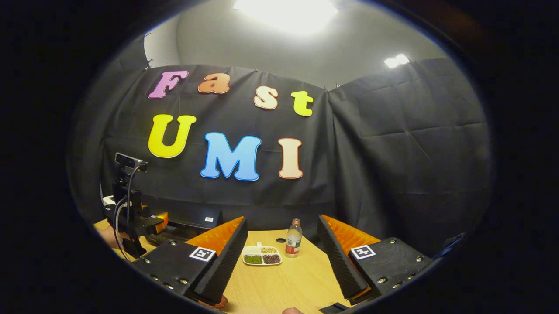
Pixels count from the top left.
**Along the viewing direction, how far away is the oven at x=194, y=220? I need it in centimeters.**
38.5

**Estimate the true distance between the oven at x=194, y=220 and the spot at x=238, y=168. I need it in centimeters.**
40.7

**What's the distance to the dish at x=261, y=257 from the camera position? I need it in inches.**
15.9

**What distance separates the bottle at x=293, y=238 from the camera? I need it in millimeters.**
438

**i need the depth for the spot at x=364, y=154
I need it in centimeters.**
81.1

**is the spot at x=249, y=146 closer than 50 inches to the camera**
yes

